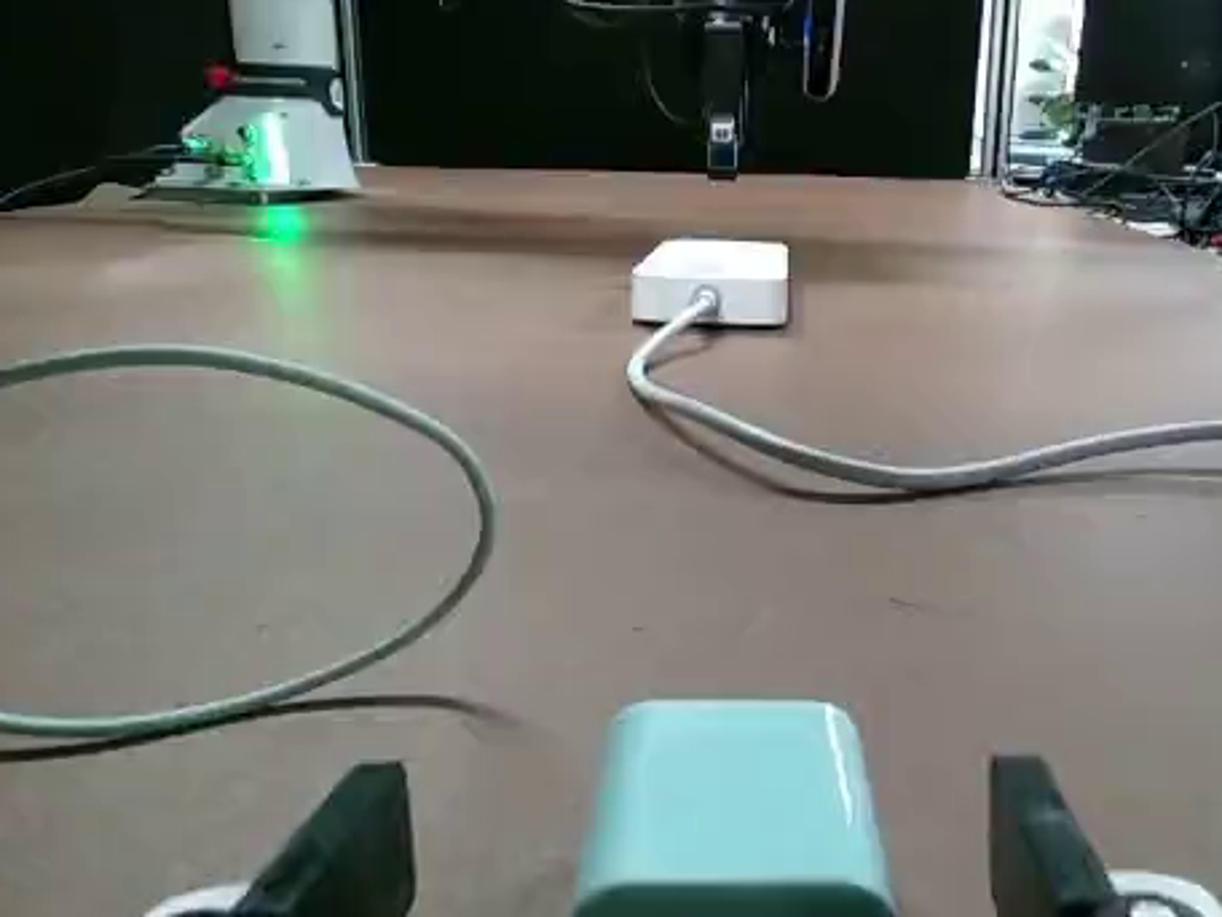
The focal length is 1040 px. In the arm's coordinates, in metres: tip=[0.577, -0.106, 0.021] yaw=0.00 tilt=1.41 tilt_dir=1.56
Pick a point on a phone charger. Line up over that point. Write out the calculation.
Phone charger: at (716, 832)
Where the gripper would land: (707, 770)
Error right in the picture ≈ 0.002 m
Error up in the picture ≈ -0.017 m
Picture right, in the arm's axes = (cos(yaw), sin(yaw)) = (cos(0.00), sin(0.00)) = (1.000, 0.000)
Picture up, in the arm's axes = (-sin(yaw), cos(yaw)) = (0.000, 1.000)
Move = error right · picture right + error up · picture up = 0.002 · (1.000, 0.000) + (-0.017) · (0.000, 1.000) = (0.002, -0.017) m
New position = tip + move = (0.577, -0.106) + (0.002, -0.017) = (0.579, -0.123) m
Length of the move = √(0.002² + (-0.017)²) = 0.017 m
Lined up before the move (within 0.02 m)? 0.017 < 0.02, so yes
